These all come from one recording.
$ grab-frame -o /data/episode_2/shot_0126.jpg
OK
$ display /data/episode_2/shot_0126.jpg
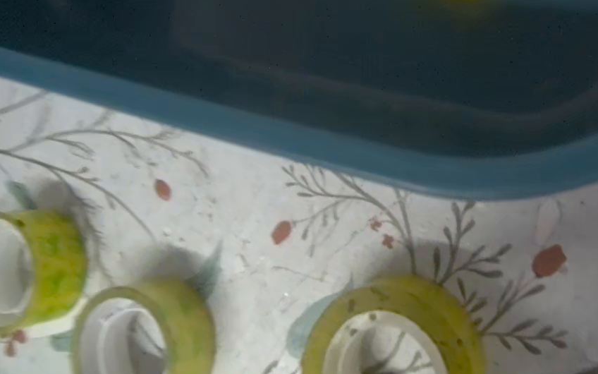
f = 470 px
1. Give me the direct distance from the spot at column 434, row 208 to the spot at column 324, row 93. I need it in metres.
0.047 m.
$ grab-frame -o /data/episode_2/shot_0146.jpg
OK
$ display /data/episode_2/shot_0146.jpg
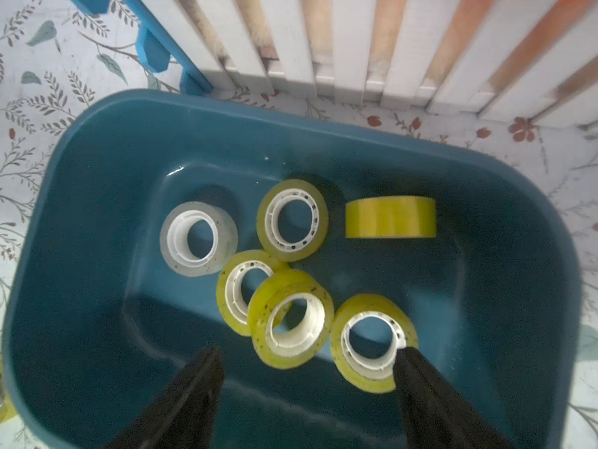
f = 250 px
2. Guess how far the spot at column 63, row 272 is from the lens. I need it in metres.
0.148 m.
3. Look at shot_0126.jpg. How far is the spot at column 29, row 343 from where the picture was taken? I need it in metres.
0.220 m.
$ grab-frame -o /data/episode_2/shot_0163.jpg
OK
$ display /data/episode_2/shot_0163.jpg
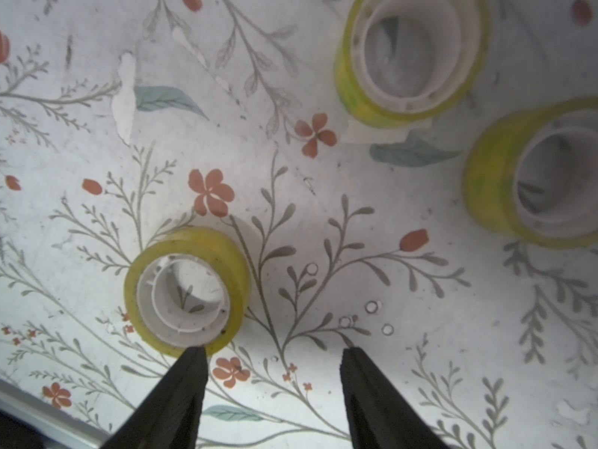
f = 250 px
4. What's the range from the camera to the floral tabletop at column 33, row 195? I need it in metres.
0.097 m.
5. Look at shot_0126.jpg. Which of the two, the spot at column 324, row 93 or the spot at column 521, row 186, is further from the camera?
The spot at column 324, row 93.
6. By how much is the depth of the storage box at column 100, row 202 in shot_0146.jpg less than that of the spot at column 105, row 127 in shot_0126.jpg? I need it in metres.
0.043 m.
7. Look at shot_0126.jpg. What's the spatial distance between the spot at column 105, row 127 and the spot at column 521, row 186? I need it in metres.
0.174 m.
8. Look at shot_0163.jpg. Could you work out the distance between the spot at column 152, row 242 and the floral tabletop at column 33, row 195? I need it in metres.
0.055 m.
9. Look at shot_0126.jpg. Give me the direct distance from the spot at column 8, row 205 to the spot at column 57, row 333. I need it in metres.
0.054 m.
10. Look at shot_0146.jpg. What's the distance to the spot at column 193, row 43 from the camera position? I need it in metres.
0.147 m.
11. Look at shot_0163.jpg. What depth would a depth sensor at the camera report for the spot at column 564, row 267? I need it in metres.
0.108 m.
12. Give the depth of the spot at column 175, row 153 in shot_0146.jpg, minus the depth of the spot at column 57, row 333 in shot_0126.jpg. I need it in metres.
-0.036 m.
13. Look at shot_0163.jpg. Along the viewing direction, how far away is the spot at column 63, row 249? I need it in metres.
0.101 m.
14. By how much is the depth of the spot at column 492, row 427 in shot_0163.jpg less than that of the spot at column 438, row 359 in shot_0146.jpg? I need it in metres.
0.029 m.
